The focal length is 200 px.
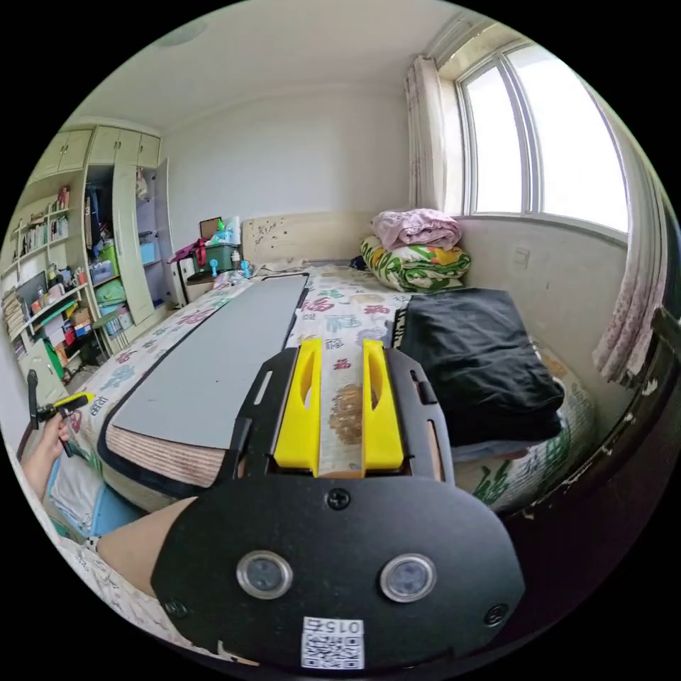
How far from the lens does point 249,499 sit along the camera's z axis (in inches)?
1.70

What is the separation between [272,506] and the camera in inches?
1.67

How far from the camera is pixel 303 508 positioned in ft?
0.139

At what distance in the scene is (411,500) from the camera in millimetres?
43

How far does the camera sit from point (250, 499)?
43mm

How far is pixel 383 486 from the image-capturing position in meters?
0.047

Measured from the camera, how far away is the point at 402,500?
0.043 m

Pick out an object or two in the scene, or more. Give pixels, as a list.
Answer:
- folded black short sleeve (479,362)
- grey board (213,362)

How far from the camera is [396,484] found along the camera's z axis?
4.7 cm
